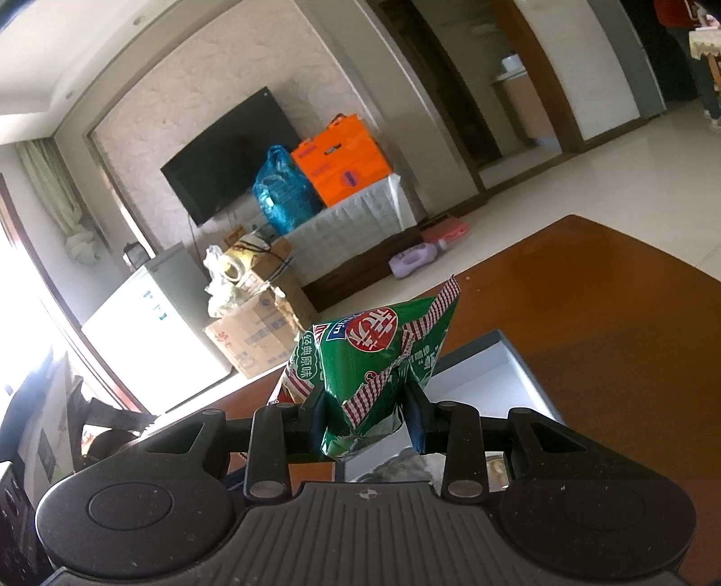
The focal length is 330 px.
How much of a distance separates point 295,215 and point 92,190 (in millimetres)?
1918

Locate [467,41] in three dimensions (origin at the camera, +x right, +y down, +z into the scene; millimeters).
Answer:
(1072, -2891, 2679)

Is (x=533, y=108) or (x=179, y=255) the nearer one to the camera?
(x=179, y=255)

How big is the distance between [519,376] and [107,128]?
306.0cm

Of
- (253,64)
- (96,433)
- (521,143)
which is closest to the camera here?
(96,433)

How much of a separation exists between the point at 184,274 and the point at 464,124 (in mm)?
3076

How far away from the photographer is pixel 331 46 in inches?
67.09

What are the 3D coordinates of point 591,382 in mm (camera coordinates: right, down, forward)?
(183, 62, 225)

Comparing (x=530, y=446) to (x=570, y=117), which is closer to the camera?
(x=530, y=446)

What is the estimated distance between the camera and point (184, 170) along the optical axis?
1933 mm

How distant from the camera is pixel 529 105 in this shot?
2.52 m

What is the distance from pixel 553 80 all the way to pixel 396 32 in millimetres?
1233

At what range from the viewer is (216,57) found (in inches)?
66.17

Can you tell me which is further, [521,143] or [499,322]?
[521,143]

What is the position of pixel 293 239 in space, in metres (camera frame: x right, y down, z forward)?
(-0.422, -0.378, 1.828)

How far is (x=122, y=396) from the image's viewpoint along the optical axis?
2.00 metres

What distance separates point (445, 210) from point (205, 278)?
1.77 meters

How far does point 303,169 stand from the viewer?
1698 mm

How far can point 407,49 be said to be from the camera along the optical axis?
5.722 ft

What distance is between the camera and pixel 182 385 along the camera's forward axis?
6.448 feet

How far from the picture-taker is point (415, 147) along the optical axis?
2030 millimetres

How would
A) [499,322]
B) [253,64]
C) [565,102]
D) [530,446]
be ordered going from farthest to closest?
[565,102]
[253,64]
[499,322]
[530,446]

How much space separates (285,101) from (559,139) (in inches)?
85.57
